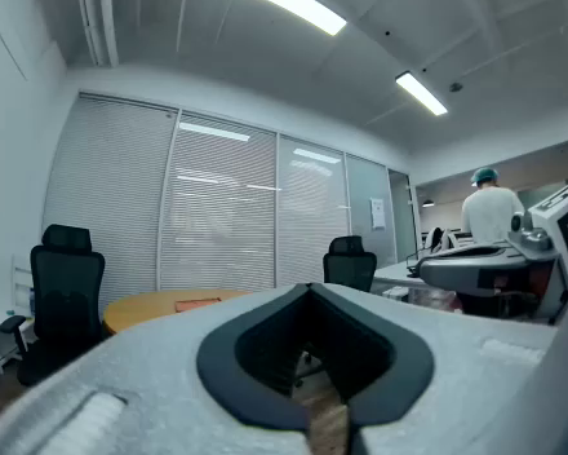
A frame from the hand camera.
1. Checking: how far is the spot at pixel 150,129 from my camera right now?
61.0 in
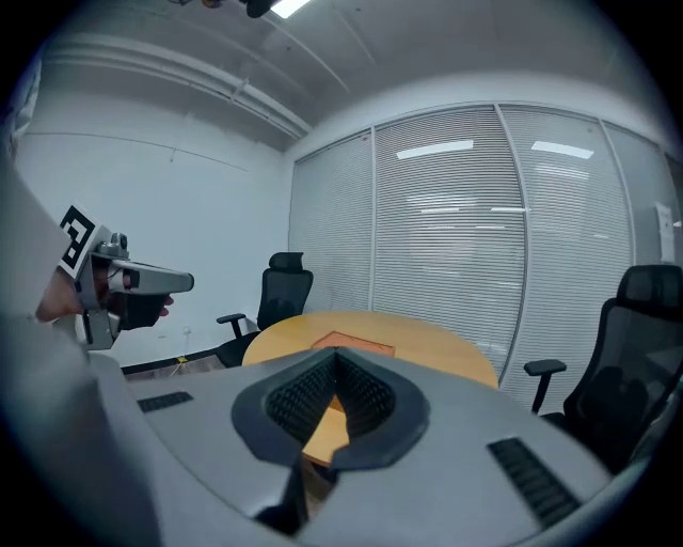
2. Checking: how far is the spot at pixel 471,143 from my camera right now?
31.2 in
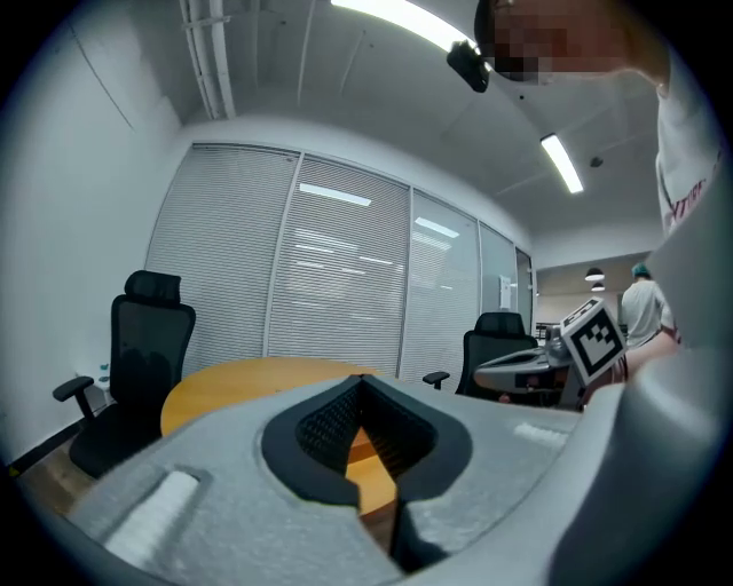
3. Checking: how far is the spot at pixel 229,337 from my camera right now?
40.0 in
